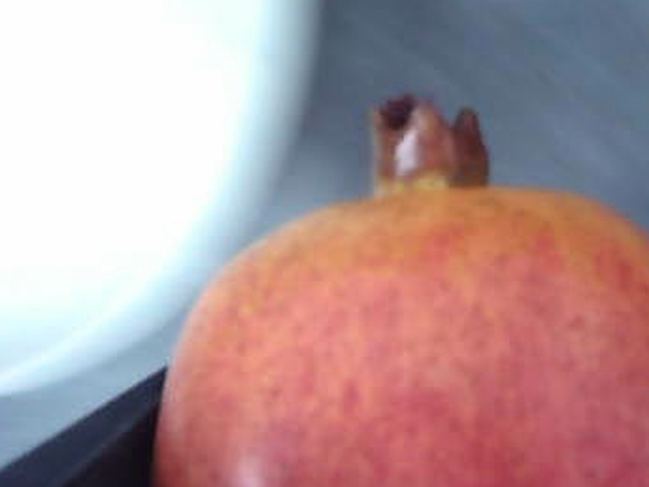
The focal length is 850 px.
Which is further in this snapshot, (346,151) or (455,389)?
(346,151)

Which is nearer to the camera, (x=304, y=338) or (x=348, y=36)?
(x=304, y=338)

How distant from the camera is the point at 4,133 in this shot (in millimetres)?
218

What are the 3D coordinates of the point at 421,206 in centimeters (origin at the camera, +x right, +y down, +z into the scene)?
(1.1, -0.4, 9.7)

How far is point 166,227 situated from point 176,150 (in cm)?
1.8

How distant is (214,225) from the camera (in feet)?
0.632

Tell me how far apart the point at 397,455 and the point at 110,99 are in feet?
0.486

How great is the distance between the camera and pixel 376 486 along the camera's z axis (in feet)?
0.273

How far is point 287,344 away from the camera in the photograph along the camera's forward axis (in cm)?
9.0

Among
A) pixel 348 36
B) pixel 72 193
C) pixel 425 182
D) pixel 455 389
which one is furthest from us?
pixel 72 193

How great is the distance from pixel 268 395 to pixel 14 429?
163 millimetres

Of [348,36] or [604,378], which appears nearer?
[604,378]

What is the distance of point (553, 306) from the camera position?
8.8 cm

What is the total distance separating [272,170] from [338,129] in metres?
0.018

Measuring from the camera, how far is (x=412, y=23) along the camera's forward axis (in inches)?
7.43

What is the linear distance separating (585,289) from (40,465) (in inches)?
2.32

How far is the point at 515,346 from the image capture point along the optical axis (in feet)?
0.281

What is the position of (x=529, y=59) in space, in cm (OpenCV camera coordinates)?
(4.5, -4.1, 18.3)

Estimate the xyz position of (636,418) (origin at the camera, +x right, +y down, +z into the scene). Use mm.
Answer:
(32, 18, 85)

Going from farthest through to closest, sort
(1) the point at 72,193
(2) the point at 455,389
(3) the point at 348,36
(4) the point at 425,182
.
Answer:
(1) the point at 72,193, (3) the point at 348,36, (4) the point at 425,182, (2) the point at 455,389

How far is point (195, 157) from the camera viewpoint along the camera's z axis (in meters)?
0.201

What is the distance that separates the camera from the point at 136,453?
0.100 meters
